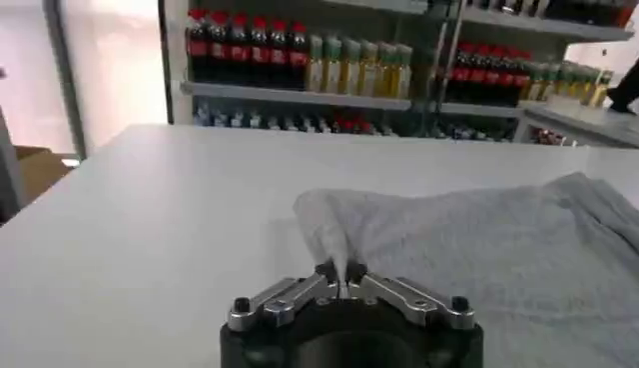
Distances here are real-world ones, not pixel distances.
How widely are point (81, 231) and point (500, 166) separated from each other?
1.712ft

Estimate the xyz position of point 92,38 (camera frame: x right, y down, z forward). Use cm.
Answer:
(-112.0, -73.3, 160.3)

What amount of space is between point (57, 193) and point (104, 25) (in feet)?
5.669

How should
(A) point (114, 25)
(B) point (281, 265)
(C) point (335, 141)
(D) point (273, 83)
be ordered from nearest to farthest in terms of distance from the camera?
(B) point (281, 265) < (C) point (335, 141) < (D) point (273, 83) < (A) point (114, 25)

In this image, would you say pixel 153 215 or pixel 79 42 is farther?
pixel 79 42

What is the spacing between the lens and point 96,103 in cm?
172.9

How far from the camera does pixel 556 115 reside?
1.104 m

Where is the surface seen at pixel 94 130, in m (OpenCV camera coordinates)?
(-1.235, -0.315, 1.785)

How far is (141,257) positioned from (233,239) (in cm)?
6.5

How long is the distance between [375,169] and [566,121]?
3.251ft

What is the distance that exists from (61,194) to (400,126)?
4.381 ft

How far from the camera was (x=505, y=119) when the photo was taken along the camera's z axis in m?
1.639

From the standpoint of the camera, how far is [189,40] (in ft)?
3.755

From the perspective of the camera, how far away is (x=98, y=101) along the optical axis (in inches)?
67.91

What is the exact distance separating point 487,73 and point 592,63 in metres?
0.690

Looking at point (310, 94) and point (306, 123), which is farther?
point (306, 123)

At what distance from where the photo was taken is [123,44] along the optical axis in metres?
1.633

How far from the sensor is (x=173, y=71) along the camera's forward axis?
3.611ft

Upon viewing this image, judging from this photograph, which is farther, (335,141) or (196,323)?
(335,141)

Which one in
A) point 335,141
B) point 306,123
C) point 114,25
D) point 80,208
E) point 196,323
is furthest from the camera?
point 114,25

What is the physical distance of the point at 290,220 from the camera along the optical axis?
0.969 ft

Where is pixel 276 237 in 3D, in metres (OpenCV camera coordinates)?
(-0.036, 0.040, 0.269)

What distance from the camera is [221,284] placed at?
0.703 feet
